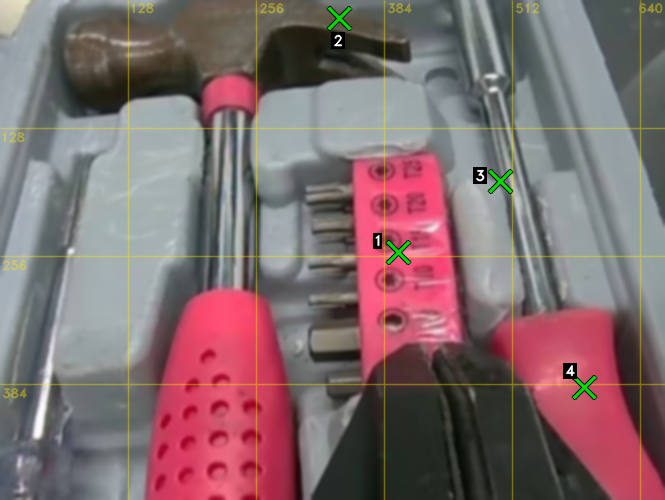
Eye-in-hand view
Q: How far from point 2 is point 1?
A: 6.1 cm.
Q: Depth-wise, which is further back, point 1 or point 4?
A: Point 1.
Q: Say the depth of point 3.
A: 13.2 cm.
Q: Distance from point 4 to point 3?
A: 5.1 cm.
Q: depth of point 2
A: 15.0 cm.
